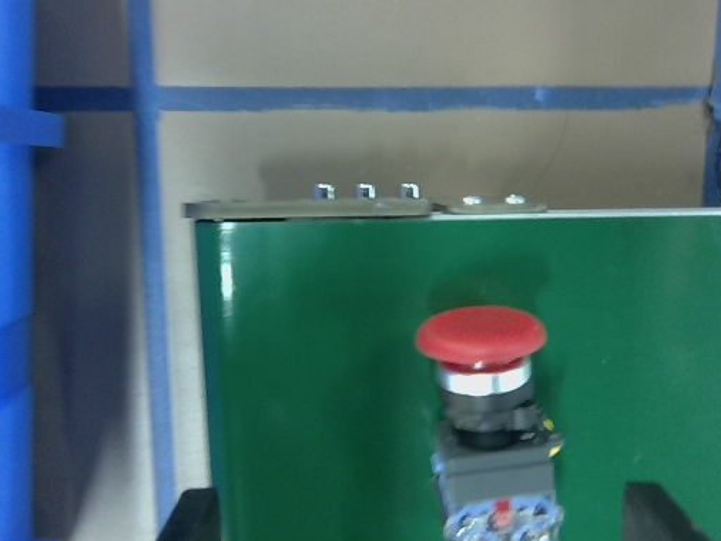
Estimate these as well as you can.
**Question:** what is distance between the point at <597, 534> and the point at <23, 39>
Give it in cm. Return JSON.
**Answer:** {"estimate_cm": 28.2}

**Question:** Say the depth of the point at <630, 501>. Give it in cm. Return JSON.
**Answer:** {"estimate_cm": 14.0}

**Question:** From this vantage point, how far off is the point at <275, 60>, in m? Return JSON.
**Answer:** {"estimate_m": 0.276}

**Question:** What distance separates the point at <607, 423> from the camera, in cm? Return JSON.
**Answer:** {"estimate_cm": 22.7}

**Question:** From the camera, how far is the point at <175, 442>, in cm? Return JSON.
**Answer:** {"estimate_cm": 30.2}

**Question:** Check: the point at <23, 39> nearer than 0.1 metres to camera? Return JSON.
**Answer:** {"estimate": false}

